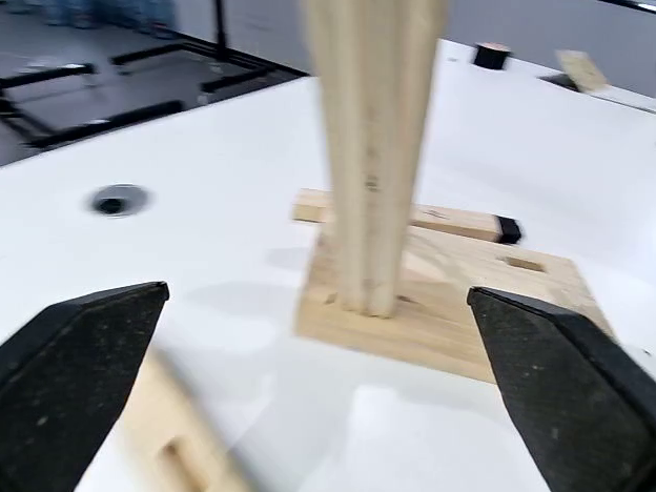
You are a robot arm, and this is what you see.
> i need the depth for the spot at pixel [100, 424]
2.7 inches
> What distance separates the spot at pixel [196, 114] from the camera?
19.5 inches
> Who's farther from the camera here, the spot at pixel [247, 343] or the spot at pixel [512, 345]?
the spot at pixel [247, 343]
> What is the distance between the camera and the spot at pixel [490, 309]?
3.5 inches
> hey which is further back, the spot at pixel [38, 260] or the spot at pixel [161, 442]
the spot at pixel [38, 260]
